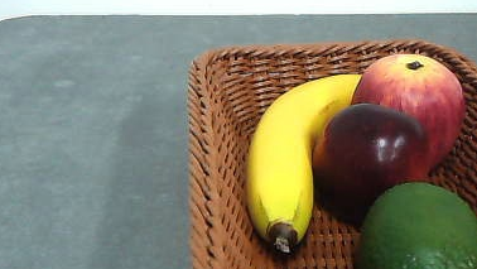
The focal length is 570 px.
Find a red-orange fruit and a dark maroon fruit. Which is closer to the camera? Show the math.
Red-orange fruit: pixel (413, 97), depth ≈ 33.4 cm
Dark maroon fruit: pixel (370, 148), depth ≈ 30.0 cm
Comparison: 30.0 < 33.4
Closer to the camera: dark maroon fruit
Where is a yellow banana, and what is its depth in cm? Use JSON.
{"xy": [287, 154], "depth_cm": 31.6}
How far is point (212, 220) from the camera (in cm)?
24.5
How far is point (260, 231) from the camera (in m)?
0.289
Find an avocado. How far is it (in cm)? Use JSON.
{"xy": [424, 254], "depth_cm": 23.4}
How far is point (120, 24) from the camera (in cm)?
67.5
